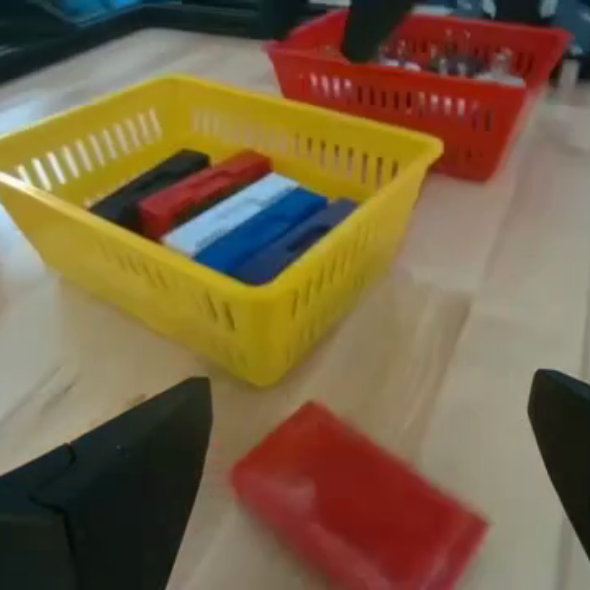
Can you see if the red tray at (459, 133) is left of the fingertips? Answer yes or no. no
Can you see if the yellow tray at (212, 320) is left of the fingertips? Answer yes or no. yes
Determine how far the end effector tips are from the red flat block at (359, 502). 4.4 cm
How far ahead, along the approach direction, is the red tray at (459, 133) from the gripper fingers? 19.6 cm
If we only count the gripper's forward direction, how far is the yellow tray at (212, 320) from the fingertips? 5.2 cm
